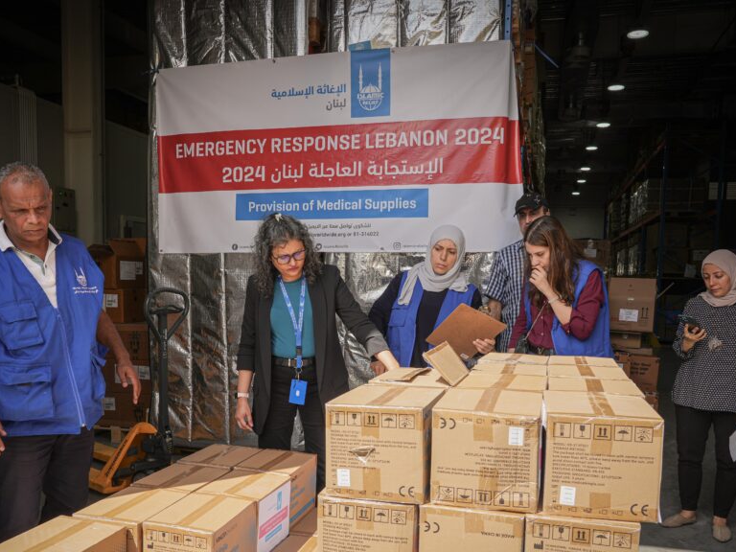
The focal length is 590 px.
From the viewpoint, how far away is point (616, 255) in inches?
672

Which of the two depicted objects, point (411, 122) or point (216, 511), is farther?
point (411, 122)

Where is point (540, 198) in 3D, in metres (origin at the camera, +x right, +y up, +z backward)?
(0.88, 0.40, -3.14)

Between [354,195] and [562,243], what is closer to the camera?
[562,243]

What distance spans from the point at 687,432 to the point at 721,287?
0.78 m

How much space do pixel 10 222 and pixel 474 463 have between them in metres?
1.60

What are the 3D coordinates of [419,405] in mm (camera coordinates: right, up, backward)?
(114, -293, -1348)

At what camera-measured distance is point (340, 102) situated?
3594mm

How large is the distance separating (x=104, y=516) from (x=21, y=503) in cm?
58

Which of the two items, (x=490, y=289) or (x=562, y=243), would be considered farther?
(x=490, y=289)

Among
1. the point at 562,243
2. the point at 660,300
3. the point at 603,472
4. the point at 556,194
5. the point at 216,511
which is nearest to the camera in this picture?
the point at 603,472

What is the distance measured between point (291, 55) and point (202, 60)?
24.8 inches

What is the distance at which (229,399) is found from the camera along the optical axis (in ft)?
12.8

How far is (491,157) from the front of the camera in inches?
134

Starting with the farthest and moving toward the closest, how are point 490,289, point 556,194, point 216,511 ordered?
point 556,194 → point 490,289 → point 216,511

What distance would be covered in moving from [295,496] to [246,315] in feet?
2.91

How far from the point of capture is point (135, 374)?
7.40ft

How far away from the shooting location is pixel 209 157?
377cm

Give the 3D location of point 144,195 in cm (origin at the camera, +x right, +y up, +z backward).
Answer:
(-301, 109, -772)

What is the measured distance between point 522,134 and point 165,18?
2.45 m

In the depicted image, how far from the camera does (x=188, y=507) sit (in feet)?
4.98

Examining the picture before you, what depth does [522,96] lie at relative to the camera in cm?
375

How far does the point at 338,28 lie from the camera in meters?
3.62
